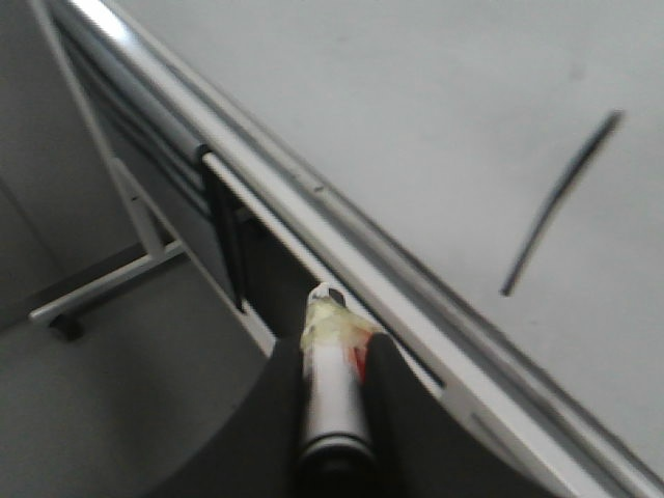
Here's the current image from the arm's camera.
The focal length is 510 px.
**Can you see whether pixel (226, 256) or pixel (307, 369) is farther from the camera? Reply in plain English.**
Pixel (226, 256) is more distant.

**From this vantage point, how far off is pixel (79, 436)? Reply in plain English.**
Roughly 1003 millimetres.

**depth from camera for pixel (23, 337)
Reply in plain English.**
It's 1146 millimetres away.

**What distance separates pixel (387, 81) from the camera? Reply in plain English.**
It's about 204 millimetres away.

